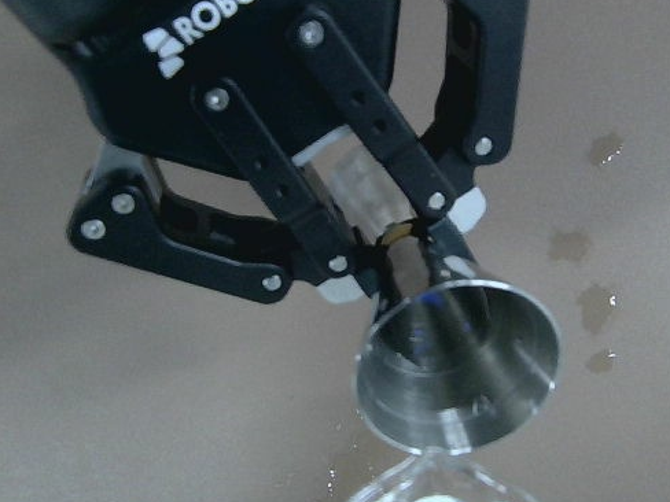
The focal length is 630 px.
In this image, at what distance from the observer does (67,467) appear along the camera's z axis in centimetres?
36.6

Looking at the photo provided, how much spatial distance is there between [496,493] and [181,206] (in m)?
0.25

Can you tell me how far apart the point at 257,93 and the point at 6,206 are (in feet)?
0.87

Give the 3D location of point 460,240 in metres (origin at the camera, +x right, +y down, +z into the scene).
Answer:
(0.036, -0.003, 0.180)

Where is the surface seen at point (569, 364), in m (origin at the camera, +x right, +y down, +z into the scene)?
(0.122, 0.059, 0.326)

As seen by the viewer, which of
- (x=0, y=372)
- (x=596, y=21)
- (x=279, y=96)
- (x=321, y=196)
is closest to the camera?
(x=279, y=96)

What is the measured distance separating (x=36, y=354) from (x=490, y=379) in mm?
291

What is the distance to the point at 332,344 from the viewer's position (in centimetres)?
34.1

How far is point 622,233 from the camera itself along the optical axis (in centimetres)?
31.6

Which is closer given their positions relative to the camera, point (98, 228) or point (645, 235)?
point (98, 228)

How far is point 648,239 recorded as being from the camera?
315mm

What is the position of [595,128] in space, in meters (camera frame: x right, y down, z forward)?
(0.131, -0.062, 0.313)

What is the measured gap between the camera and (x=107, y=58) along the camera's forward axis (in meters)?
0.14

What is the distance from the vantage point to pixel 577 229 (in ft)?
1.05

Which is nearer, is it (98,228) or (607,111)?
(98,228)

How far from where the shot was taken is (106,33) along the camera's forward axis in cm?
13.5

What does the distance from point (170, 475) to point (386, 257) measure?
0.24 metres

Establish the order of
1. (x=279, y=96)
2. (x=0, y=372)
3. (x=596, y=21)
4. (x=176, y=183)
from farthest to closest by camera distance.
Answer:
(x=0, y=372) > (x=176, y=183) > (x=596, y=21) > (x=279, y=96)

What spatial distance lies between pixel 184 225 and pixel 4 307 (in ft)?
0.78

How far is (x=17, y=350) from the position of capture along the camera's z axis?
0.36 meters

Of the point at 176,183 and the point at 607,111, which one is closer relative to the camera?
the point at 607,111

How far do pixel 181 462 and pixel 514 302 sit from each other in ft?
0.89

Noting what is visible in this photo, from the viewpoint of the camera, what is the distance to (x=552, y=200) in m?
0.32
